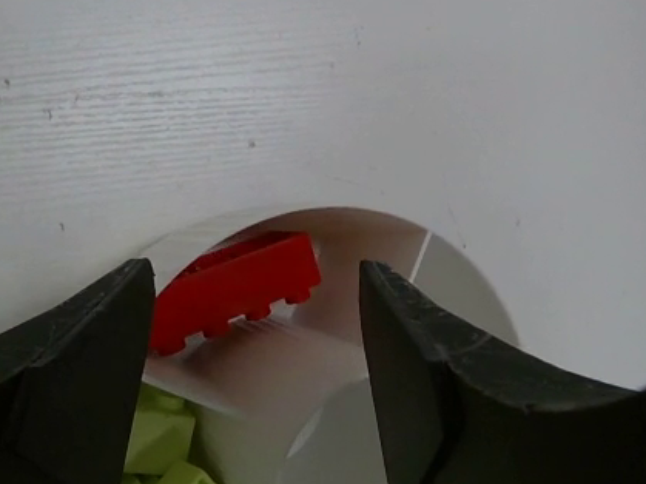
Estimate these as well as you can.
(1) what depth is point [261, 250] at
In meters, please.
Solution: about 0.196 metres
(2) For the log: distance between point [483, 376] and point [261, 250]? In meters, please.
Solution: about 0.124 metres
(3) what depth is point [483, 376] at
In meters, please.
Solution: about 0.079 metres
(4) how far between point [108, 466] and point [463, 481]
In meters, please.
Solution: about 0.071 metres
